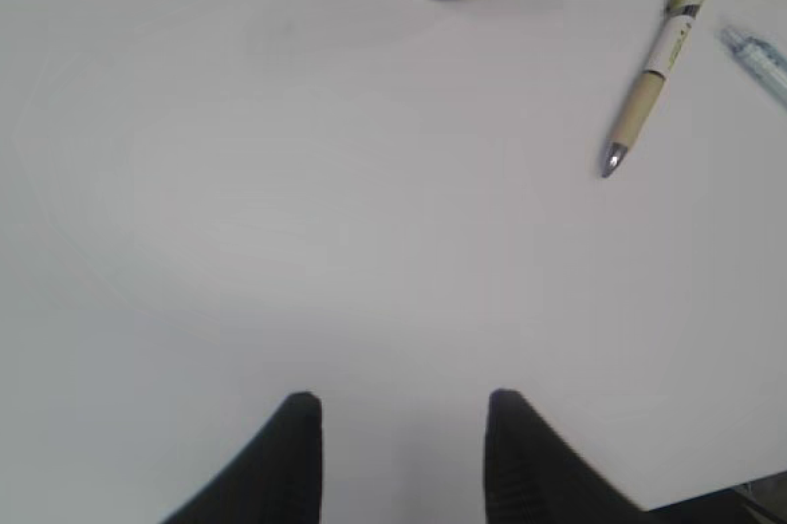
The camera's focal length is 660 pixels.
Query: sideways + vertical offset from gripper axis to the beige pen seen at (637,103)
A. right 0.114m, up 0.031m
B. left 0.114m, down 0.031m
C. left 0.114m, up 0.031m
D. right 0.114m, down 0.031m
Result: A
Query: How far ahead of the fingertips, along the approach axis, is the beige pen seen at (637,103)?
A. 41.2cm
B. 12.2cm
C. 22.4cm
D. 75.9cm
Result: C
